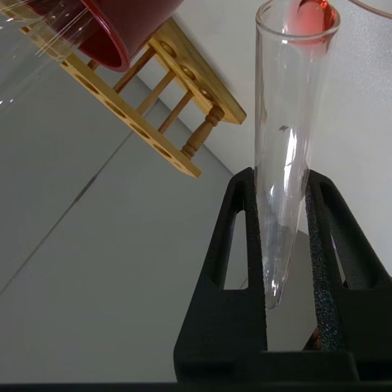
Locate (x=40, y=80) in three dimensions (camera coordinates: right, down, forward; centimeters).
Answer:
(-19.0, -14.4, 47.0)

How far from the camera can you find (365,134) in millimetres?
245

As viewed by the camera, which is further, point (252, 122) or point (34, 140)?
point (34, 140)

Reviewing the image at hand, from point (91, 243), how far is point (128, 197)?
8.9 centimetres

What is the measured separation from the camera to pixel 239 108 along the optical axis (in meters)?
0.363

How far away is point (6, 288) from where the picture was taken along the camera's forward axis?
1.772 feet

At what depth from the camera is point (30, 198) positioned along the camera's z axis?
0.514m

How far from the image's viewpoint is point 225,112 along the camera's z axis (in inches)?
14.46

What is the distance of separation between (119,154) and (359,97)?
1.331ft

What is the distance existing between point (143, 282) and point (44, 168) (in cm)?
26.2

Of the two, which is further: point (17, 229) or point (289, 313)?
point (289, 313)

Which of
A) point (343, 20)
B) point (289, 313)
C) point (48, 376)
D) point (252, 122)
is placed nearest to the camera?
point (343, 20)

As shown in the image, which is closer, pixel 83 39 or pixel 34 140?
pixel 83 39

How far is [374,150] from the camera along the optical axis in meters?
0.254

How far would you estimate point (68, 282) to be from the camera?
580mm

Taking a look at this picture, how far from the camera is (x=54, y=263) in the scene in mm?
560

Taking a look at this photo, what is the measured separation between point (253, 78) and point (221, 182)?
0.390m

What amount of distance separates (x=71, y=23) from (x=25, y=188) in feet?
1.204

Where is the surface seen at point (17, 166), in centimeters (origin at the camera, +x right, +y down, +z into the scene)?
(-22.6, -3.8, 49.3)

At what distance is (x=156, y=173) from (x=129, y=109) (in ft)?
0.978

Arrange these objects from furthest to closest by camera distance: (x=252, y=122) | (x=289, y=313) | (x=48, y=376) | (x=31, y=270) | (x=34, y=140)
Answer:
(x=289, y=313) → (x=48, y=376) → (x=31, y=270) → (x=34, y=140) → (x=252, y=122)

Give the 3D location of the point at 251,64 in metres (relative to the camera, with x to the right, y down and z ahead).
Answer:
(0.045, -0.104, 0.274)

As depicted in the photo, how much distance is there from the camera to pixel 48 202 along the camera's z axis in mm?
529
